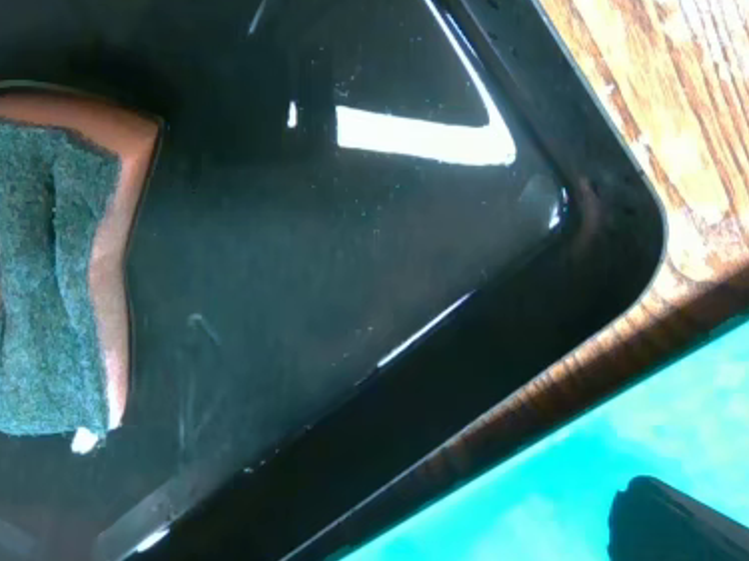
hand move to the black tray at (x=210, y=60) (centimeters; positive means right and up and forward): (-2.4, 4.7, 11.2)
